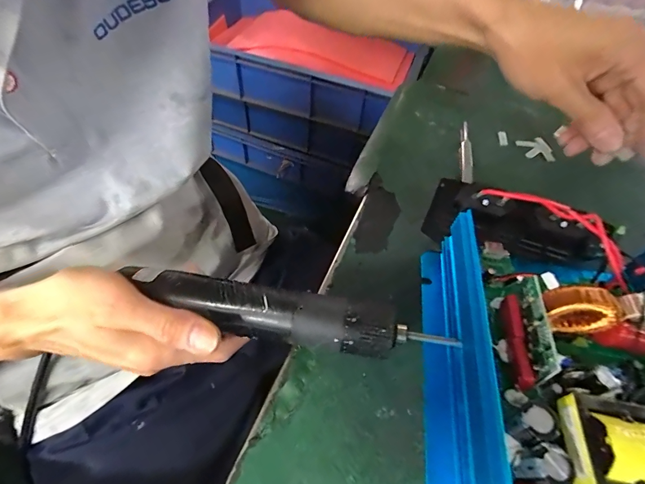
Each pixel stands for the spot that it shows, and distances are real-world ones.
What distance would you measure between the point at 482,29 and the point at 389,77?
62.3cm

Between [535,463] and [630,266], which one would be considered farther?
[630,266]

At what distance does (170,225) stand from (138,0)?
0.184 metres

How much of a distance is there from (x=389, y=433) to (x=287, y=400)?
0.064 m

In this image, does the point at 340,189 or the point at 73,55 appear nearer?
the point at 73,55

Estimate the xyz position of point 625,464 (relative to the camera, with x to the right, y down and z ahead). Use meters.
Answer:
(0.137, 0.100, 0.157)

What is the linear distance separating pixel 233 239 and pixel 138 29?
0.215 metres

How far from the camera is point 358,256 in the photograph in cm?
28.3

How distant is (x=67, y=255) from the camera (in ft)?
0.915

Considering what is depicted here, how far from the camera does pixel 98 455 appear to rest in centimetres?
31.7

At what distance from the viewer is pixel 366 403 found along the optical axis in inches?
8.46

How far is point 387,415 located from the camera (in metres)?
0.211

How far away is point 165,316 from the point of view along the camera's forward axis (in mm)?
200

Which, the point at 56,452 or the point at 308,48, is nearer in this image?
the point at 56,452

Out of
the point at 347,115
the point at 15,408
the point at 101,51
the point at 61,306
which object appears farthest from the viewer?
the point at 347,115

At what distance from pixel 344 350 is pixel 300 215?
32.43 inches

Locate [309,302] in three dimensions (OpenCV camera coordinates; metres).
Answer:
(-0.008, 0.038, 0.220)

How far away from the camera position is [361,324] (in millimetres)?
208

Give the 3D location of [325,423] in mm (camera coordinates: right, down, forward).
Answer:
(2, 108, 207)

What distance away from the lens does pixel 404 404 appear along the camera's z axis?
215 mm

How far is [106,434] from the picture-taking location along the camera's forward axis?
0.324m

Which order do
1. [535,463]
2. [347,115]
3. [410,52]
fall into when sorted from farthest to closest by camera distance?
[410,52], [347,115], [535,463]

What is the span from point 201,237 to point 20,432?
23.0 cm
